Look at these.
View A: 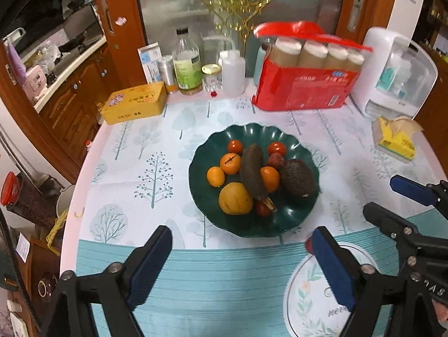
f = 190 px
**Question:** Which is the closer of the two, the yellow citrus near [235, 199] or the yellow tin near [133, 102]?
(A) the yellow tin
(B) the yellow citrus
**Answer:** B

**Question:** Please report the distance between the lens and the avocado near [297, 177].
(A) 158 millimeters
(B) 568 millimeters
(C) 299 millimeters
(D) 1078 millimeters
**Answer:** C

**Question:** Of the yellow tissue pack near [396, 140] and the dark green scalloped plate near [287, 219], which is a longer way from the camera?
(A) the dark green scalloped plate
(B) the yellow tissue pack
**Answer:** B

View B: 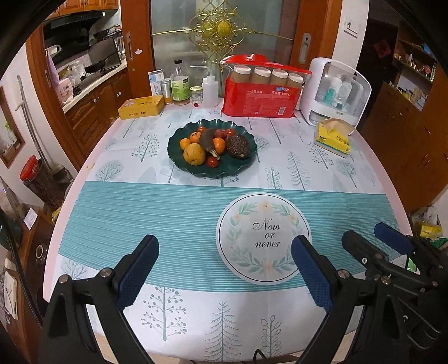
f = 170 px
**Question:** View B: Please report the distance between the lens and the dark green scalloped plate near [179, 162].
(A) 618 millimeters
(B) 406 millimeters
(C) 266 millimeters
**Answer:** B

